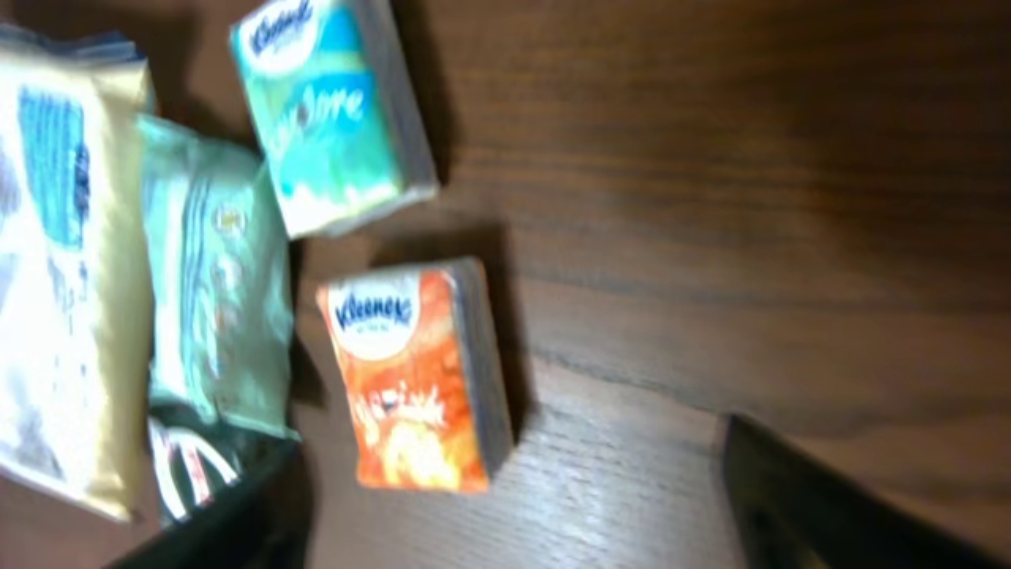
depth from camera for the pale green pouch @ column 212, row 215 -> About 0.180 metres.
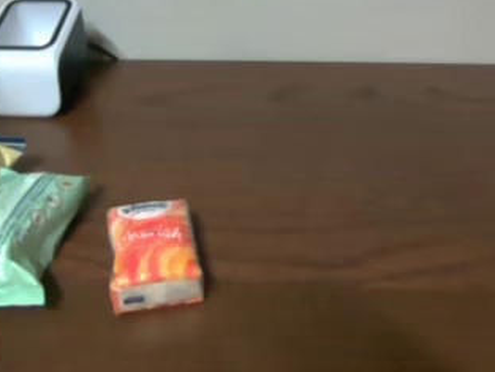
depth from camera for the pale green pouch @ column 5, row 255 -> About 0.292 metres.
